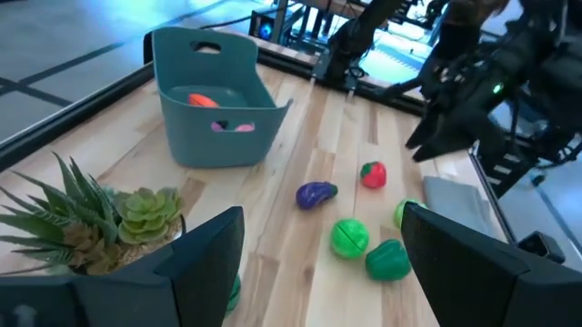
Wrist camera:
Please report the left/right offset of the round lime-green toy at 350,235 from the gripper.
1) left 60mm 2) right 60mm
2)

How big is the gap between the gripper tips and the purple eggplant toy at 316,192?
1) 39mm 2) 322mm 3) 78mm 4) 159mm
2)

Checking: how far is the round lime-green toy at 350,235 from my camera right now?
1) 858mm 2) 563mm 3) 242mm 4) 369mm
4)

In the wrist image, what vertical offset does the round lime-green toy at 350,235 have from the end effector's pointing axis?
1) down 152mm 2) up 152mm
1)

